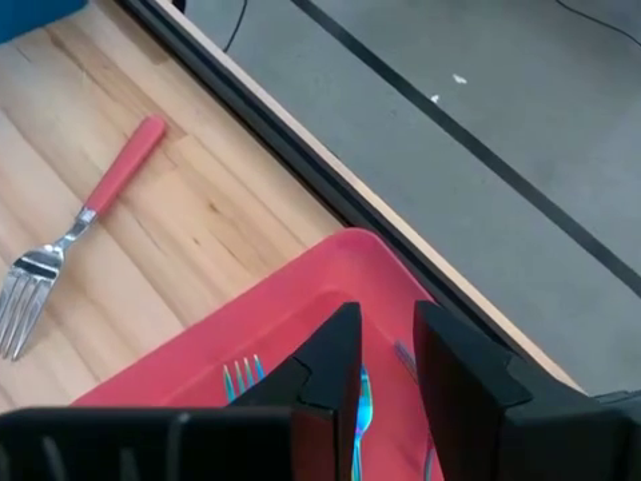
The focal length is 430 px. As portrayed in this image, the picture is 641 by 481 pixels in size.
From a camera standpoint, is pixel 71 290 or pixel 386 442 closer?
pixel 386 442

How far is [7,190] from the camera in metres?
0.31

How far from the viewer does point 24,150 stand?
0.33 metres

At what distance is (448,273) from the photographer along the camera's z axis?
1.029 ft

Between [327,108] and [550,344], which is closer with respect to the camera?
[550,344]

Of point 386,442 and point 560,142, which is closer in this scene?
point 386,442

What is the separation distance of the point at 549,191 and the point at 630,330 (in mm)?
519

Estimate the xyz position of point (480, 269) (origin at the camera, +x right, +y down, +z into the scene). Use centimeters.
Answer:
(49.0, 8.8, 129.0)

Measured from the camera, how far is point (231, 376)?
26.8cm

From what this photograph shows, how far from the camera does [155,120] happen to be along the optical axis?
343mm

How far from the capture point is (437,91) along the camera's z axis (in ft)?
5.29

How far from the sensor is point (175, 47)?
37.7 centimetres

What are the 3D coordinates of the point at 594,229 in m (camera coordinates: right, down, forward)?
(0.946, -0.039, 1.416)

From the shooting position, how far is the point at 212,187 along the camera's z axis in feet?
1.08

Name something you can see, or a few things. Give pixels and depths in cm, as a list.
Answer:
- red-handled fork [71, 237]: 28.5 cm

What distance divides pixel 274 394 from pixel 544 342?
134.7 cm

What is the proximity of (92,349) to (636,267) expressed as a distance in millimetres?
1620

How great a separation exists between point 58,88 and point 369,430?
1.137 feet
